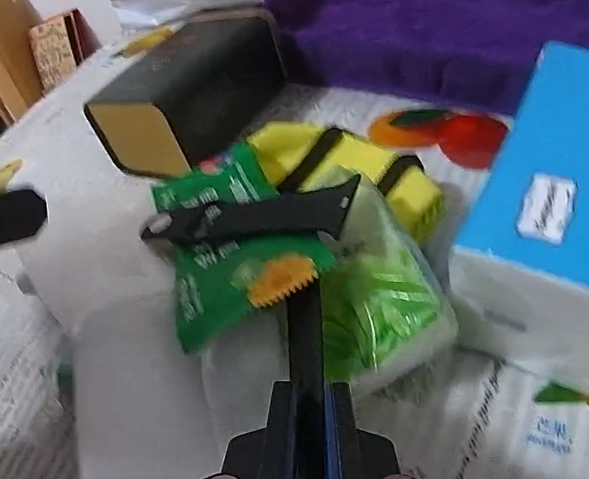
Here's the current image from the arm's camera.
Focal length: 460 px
### What's the distance from my viewpoint to the spot at (98, 441)? Report lengths in meters. Leave out the unit.
0.123

### How much more distant than the spot at (104, 474) is the spot at (199, 67)? Report lengths in meters. Leave out the unit.
0.139

### How far is the spot at (262, 477) from the spot at (98, 441)? Report lengths in meters. Leave out the unit.
0.071

### The spot at (262, 477): less than 0.045 m from camera? (yes/no)
no

